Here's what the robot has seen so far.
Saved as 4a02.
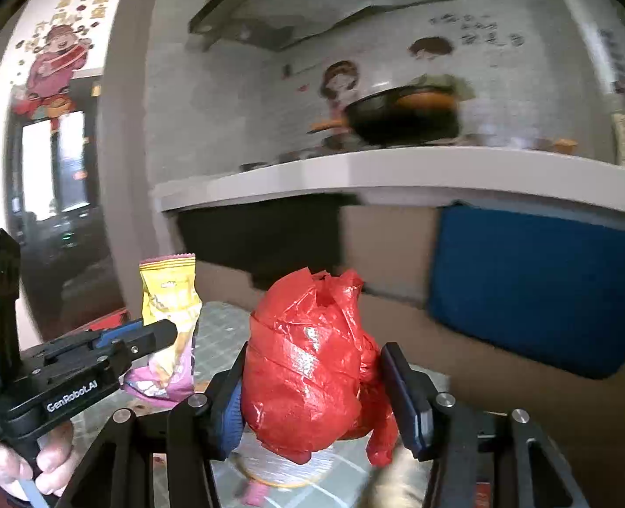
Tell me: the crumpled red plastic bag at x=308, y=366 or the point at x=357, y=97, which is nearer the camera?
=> crumpled red plastic bag at x=308, y=366
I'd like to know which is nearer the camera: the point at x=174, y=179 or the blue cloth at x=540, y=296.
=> blue cloth at x=540, y=296
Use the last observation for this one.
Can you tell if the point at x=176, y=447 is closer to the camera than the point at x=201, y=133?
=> yes
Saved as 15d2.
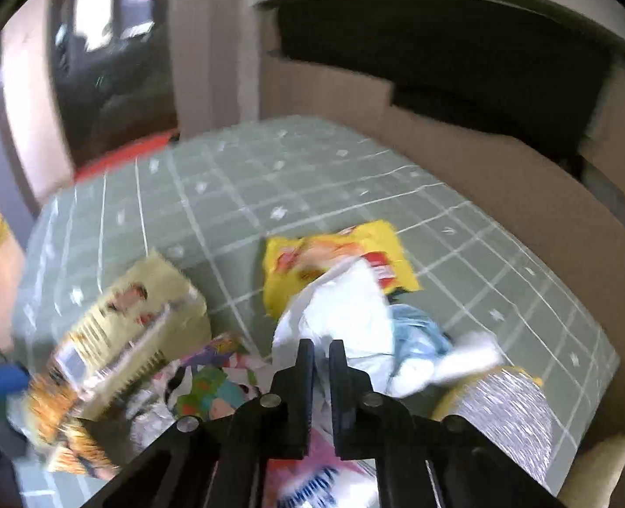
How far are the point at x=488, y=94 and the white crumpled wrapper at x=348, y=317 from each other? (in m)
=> 0.297
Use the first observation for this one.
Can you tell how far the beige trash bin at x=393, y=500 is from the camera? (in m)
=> 0.169
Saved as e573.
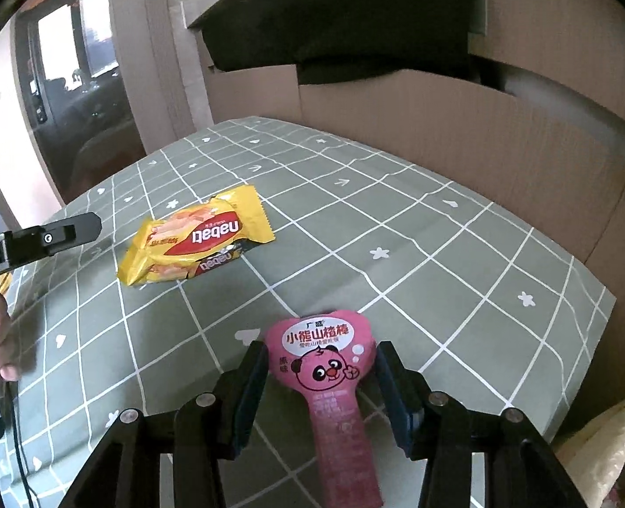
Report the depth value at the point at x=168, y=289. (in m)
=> 0.169
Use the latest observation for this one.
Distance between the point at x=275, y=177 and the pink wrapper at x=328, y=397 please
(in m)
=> 0.223
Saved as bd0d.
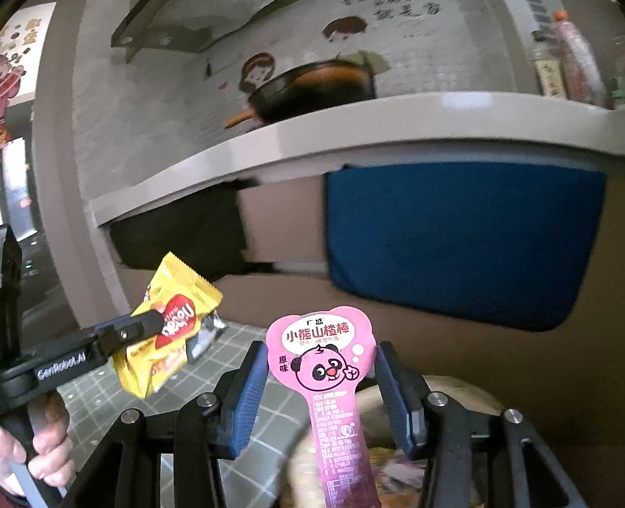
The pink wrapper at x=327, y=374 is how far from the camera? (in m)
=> 0.103
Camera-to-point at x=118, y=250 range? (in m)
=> 0.743
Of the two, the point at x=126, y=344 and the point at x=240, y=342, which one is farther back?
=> point at x=240, y=342
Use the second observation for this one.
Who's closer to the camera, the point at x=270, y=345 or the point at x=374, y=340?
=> point at x=374, y=340
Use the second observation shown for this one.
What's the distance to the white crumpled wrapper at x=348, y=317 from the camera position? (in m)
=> 0.123
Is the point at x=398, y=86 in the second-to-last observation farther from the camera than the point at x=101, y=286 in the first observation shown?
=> no
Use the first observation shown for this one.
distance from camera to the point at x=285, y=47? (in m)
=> 1.040
